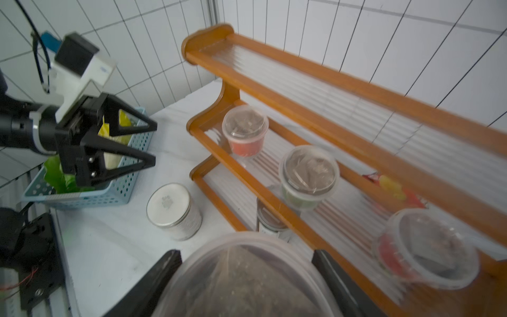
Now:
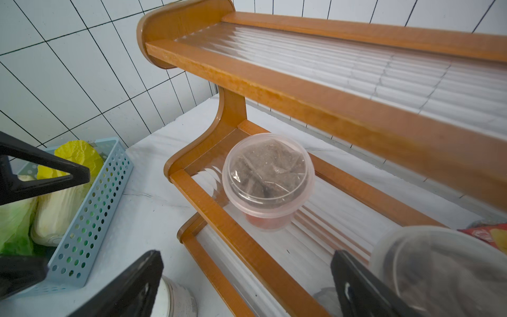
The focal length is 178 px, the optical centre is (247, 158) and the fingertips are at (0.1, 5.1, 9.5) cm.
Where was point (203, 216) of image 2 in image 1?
[210, 152]
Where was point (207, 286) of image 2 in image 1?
[209, 205]
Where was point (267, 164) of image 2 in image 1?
[245, 120]
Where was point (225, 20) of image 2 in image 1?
[228, 39]
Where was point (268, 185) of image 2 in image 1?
[245, 129]
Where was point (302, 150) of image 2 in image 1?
[263, 115]
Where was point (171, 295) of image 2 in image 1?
[190, 198]
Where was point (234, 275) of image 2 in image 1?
[227, 200]
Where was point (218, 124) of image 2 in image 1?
[221, 99]
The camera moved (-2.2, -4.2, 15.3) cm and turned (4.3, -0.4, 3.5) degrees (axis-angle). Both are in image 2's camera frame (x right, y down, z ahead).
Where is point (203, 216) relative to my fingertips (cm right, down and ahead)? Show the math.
Same point in image 1: (210, 152)
Lens distortion: small
Corrected for the turn = (210, 152) rotated by (-4.3, 0.4, -3.5) degrees = (211, 168)
Shift in y = 168 - 216 = -48 px
Pixels from centre = 168 - 158 = 10 px
Depth = (focal length * move down - pixels from centre * move ahead) / shift = (178 * (-4.2) - 10 * 15.3) / (-48) = (-747.6 - 153) / (-48) = -900.6 / (-48) = 18.8 cm
Right of the camera: about -4.6 cm
Down from the camera: about 5.7 cm
Offset = (right, down, depth) - fingertips = (-4.6, 5.7, 18.8) - (0.1, 5.1, 9.5) = (-4.7, 0.6, 9.3) cm
Between the fingers? no
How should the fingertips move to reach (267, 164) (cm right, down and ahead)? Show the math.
Same point in image 1: (245, 120)
Lens distortion: small, but non-square pixels can throw off triangulation
Depth by eye: about 15.2 cm
Right of the camera = (x - centre x) * depth / focal length = (267 - 247) * 15.2 / 178 = 1.7 cm
Down from the camera = (y - centre y) * depth / focal length = (164 - 158) * 15.2 / 178 = 0.5 cm
Offset = (right, down, depth) - fingertips = (1.7, 0.5, 15.2) - (0.1, 5.1, 9.5) = (1.6, -4.6, 5.7) cm
Between the fingers? no
